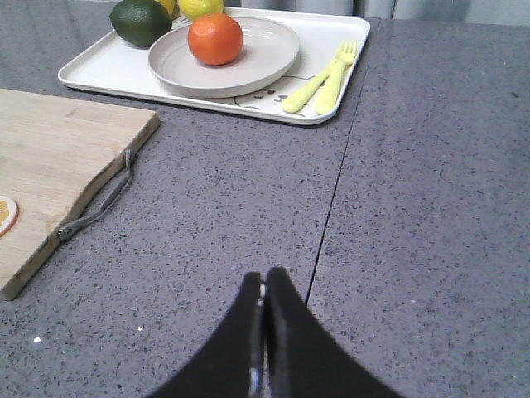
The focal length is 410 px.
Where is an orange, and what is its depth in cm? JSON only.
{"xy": [216, 33], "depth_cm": 50.7}
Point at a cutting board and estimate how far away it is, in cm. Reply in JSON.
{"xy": [63, 145], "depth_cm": 42.7}
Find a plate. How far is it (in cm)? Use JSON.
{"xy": [271, 45], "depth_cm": 58.6}
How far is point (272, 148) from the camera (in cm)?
42.8
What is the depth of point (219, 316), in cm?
29.7
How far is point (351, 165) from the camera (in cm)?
40.2
